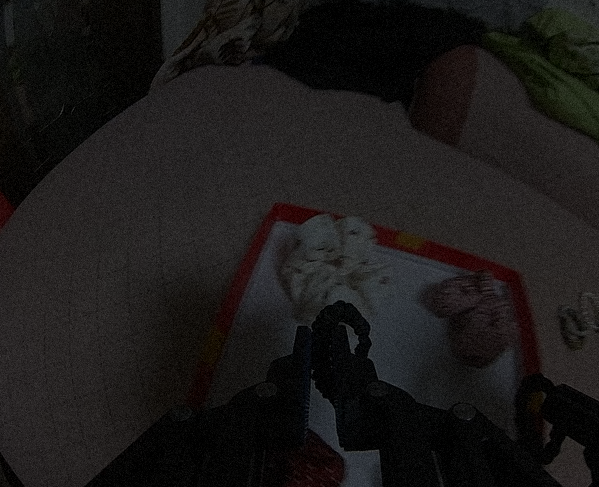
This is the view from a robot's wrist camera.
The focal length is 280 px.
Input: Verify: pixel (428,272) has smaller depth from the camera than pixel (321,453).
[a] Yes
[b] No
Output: [b]
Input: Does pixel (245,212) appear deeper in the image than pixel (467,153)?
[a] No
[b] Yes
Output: [a]
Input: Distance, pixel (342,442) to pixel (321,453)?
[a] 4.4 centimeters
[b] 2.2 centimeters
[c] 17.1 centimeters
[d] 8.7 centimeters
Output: [d]
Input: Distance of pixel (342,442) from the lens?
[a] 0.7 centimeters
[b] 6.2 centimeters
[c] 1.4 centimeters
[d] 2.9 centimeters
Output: [b]
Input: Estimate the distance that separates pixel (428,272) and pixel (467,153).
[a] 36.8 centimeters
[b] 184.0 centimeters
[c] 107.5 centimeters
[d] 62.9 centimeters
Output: [a]
